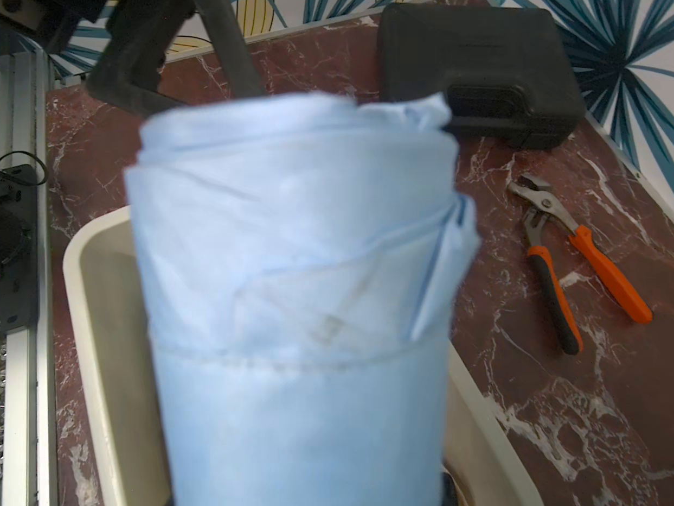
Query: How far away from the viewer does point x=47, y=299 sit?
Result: 36.5 cm
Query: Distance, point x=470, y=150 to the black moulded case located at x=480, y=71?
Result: 8.9 cm
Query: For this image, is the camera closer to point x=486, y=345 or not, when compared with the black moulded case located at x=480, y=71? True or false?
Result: True
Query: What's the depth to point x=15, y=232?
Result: 36.2 cm
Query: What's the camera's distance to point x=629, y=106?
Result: 51.8 cm
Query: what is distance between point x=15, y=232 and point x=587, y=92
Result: 76.0 cm
